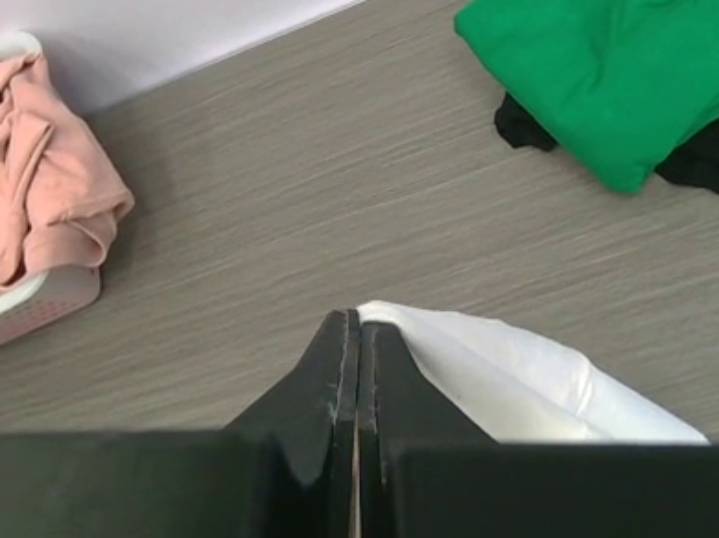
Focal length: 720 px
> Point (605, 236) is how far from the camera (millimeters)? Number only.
478
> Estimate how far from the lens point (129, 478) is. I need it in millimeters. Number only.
35
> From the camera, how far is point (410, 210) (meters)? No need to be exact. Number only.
0.54
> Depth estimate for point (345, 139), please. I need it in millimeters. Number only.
583
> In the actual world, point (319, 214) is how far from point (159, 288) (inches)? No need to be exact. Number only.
6
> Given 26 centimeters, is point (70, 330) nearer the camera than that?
No.
